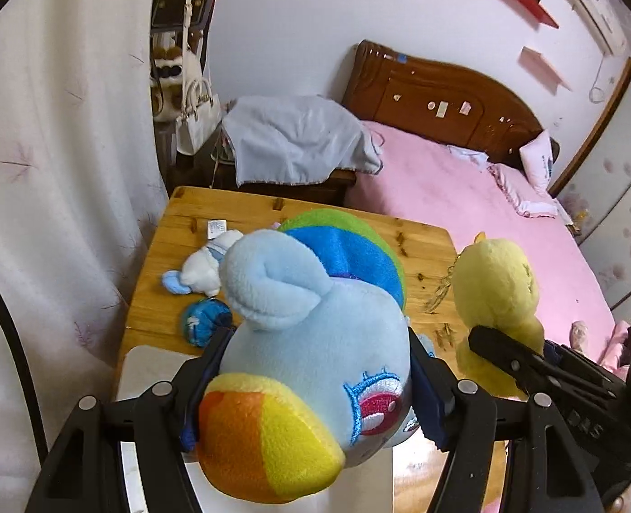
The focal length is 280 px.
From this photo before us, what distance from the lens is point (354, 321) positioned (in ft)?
0.262

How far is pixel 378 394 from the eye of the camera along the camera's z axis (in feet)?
0.238

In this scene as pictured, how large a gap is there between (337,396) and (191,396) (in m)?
0.042

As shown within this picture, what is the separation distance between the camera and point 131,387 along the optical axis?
0.228m

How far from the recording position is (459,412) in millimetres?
61

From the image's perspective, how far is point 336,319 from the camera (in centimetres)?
7.9

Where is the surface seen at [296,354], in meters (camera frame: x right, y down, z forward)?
(-0.005, 0.028, 0.074)

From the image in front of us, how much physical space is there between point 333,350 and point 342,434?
0.026 m

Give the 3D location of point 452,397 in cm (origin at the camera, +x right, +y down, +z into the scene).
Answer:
(4.1, 4.1, 6.6)

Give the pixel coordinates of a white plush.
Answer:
(202,268)

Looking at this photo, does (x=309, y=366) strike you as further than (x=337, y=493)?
No

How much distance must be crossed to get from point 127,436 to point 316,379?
0.201 feet

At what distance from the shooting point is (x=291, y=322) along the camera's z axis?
77mm

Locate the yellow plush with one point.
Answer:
[497, 293]

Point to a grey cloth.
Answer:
(297,139)

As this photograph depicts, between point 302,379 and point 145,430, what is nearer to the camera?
point 145,430

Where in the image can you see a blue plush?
(204, 322)

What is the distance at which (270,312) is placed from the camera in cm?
7.6

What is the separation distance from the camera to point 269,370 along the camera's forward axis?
7.3cm

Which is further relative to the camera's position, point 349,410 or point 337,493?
point 337,493

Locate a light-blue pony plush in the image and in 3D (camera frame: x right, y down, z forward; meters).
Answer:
(315, 347), at (0.000, 0.026, 0.075)

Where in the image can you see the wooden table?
(154,312)

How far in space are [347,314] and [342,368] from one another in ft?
0.054
